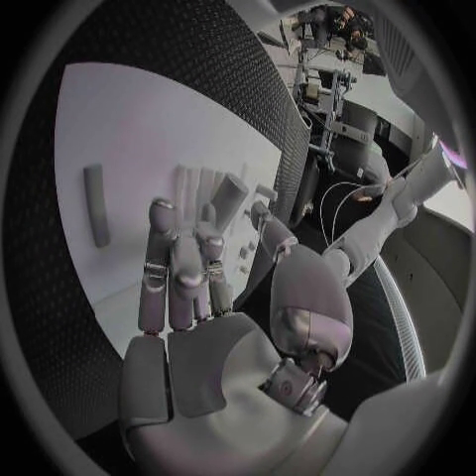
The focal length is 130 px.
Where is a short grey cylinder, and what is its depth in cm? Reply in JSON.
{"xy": [232, 192], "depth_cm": 13.9}
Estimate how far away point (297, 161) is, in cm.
45.0
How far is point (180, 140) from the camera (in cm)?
11.0
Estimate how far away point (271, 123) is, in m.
0.227
